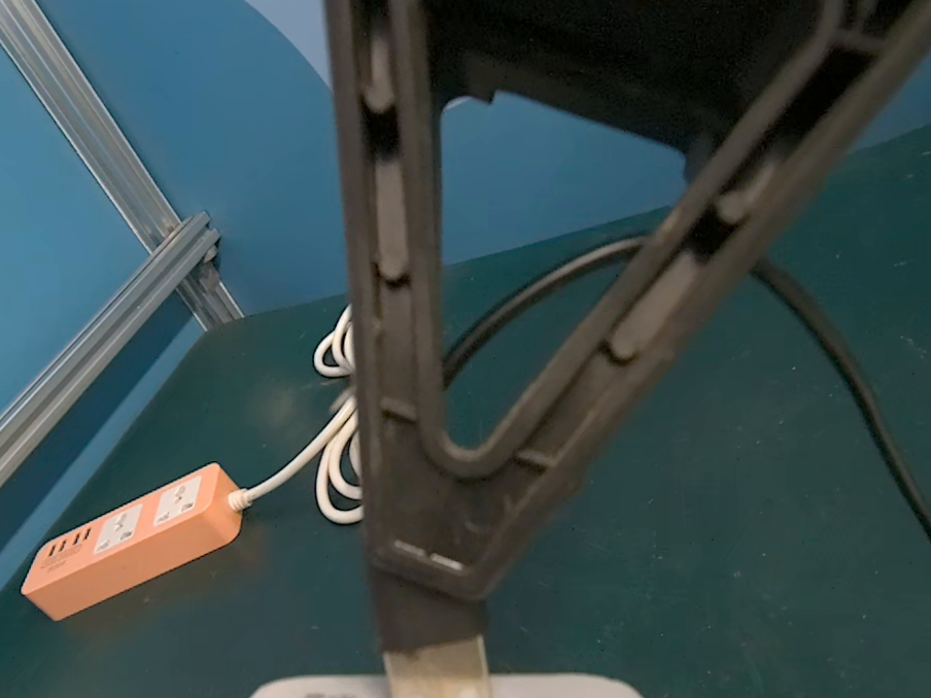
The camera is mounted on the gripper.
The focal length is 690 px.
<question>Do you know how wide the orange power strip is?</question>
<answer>About 5.2 cm, judging by the image.</answer>
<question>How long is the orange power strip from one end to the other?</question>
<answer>Roughly 15.1 cm at its longest.</answer>
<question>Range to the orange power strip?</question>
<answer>The orange power strip sits about 43.4 cm away.</answer>
